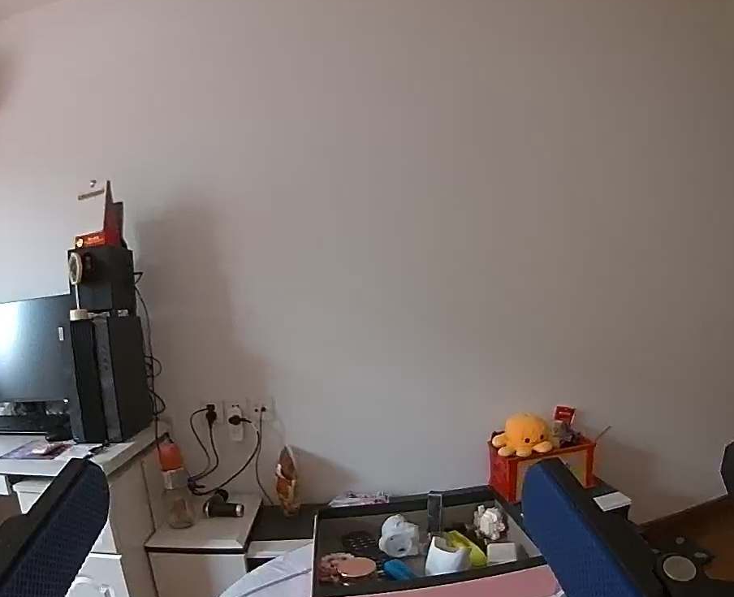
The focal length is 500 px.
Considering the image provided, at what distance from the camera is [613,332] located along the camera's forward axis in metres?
1.718

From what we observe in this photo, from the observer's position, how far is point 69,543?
81mm

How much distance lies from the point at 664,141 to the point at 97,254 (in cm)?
219.1

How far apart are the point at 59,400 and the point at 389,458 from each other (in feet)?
3.700

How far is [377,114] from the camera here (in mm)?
1698

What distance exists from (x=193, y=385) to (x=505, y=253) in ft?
3.808

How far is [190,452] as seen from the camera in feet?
5.160

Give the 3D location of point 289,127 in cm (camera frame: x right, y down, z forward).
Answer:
(-26.2, -60.0, 167.3)

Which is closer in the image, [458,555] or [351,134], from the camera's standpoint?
[458,555]

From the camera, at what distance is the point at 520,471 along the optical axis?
1450mm

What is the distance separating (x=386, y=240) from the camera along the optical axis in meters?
1.671

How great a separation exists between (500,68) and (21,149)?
1.927 meters

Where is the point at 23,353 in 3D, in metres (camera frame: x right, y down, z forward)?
(-1.155, 0.181, 1.397)

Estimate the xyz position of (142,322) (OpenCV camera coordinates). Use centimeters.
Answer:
(-76.6, 8.1, 159.4)

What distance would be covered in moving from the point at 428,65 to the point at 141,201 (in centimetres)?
116.2

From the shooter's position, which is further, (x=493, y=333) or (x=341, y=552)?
(x=493, y=333)

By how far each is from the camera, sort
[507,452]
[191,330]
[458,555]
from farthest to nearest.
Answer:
1. [191,330]
2. [507,452]
3. [458,555]

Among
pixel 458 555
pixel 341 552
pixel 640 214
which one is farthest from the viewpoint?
pixel 640 214

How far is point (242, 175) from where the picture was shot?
1.651 m

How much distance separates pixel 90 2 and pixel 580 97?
2.096 m

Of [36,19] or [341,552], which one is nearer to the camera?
[341,552]

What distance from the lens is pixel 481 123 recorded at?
1725 mm

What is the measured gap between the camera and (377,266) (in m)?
1.664
